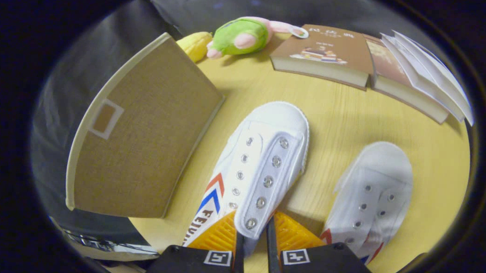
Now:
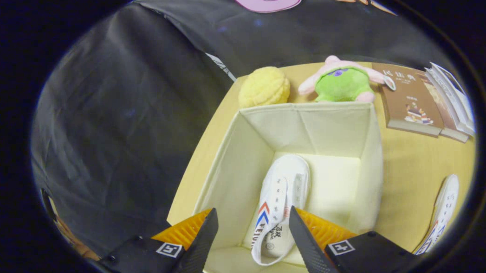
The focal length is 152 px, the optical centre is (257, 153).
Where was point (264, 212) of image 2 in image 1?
moved
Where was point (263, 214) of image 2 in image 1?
moved
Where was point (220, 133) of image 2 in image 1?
hidden
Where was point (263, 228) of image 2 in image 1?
moved
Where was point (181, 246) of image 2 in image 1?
on the gripper
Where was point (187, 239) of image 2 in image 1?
on the gripper
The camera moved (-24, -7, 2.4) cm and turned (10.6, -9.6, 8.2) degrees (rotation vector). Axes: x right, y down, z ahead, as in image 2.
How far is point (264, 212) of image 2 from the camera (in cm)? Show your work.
In image 1: it moved, so can't triangulate
Estimated depth ≈ 23.3 cm
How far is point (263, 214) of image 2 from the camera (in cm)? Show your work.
In image 1: it moved, so can't triangulate
Estimated depth ≈ 23.2 cm
